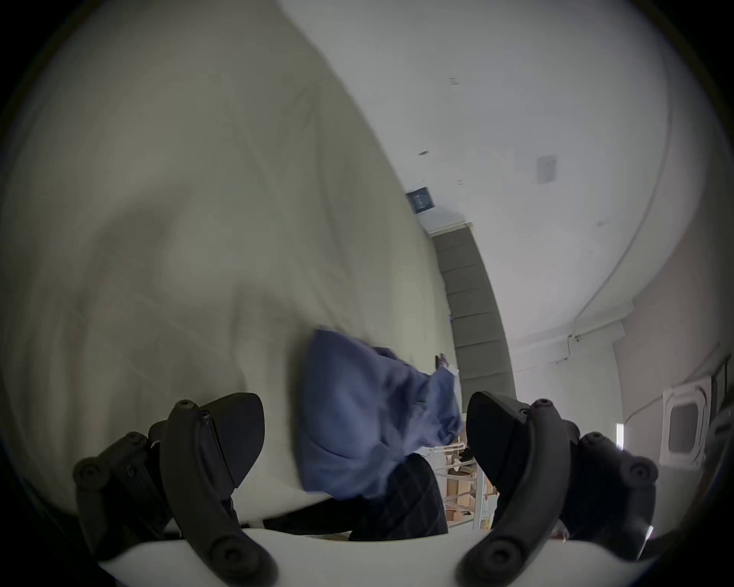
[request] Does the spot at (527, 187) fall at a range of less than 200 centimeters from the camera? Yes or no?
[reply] yes
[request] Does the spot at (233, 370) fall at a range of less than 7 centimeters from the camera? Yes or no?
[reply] no
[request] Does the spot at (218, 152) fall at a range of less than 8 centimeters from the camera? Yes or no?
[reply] no
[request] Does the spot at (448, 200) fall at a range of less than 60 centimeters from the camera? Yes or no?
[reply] no
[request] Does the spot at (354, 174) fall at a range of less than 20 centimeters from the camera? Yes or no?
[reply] no
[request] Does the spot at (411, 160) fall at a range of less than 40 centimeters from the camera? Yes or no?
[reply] no
